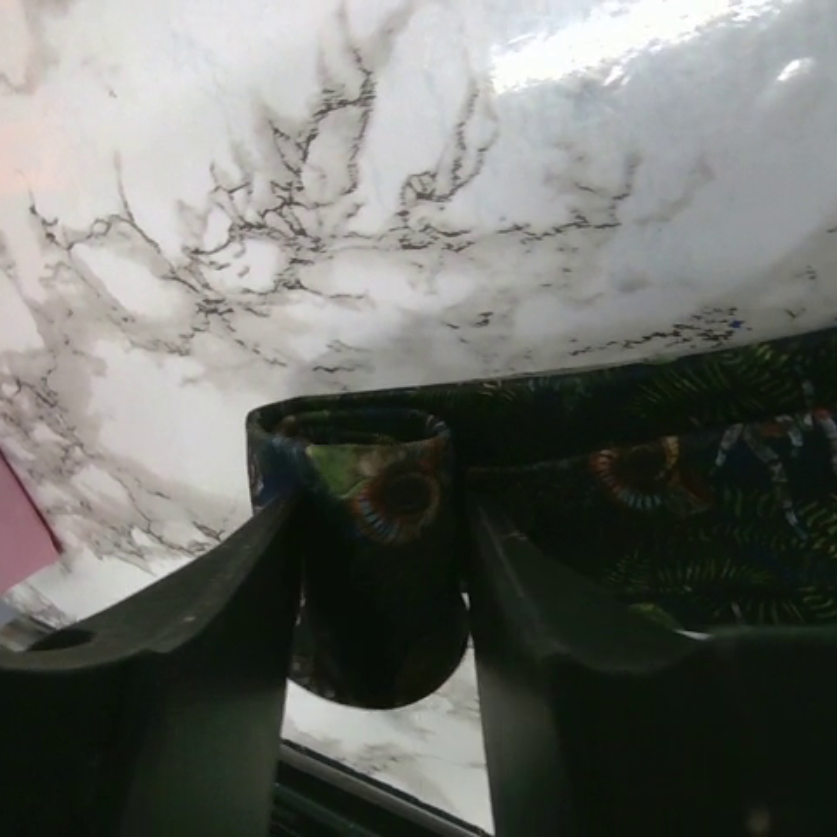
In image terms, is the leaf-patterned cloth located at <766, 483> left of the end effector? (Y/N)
N
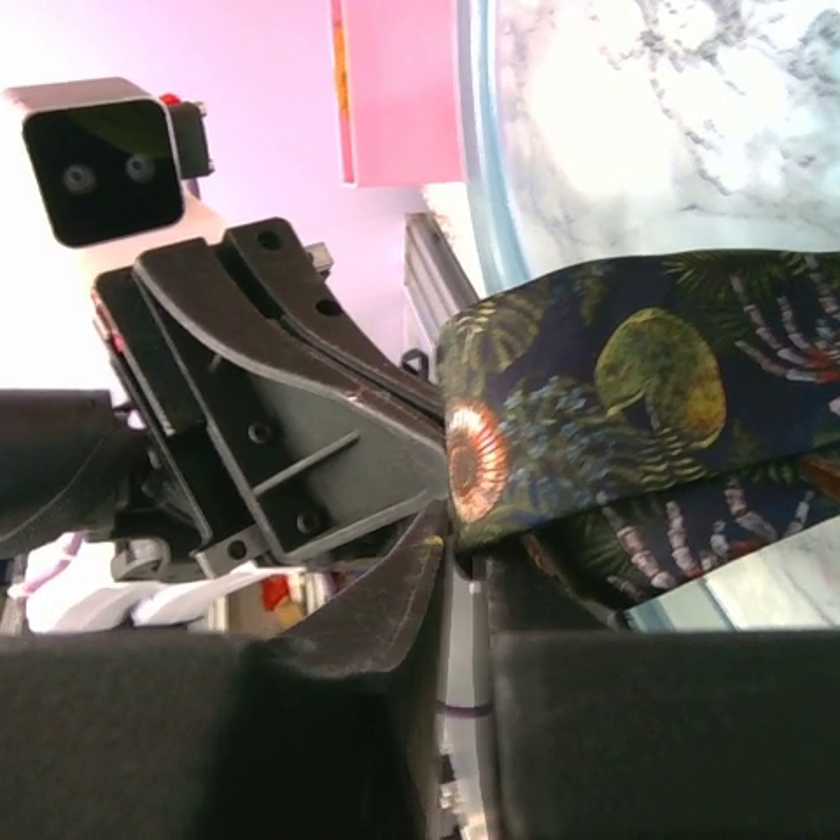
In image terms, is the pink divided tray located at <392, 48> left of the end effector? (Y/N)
Y
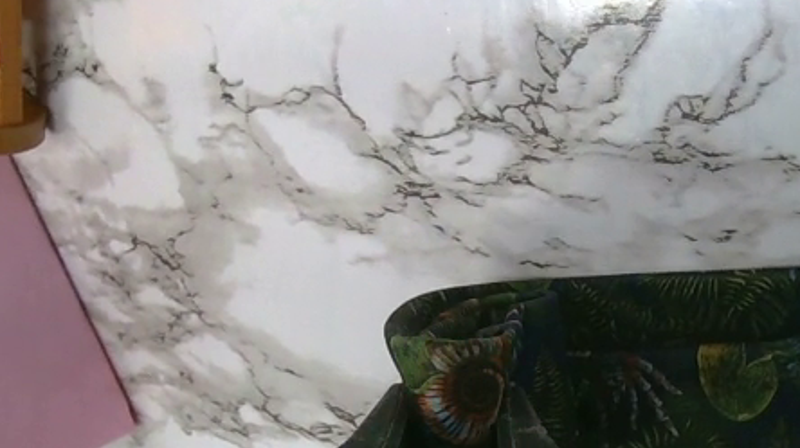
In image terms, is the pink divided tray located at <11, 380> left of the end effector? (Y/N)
Y
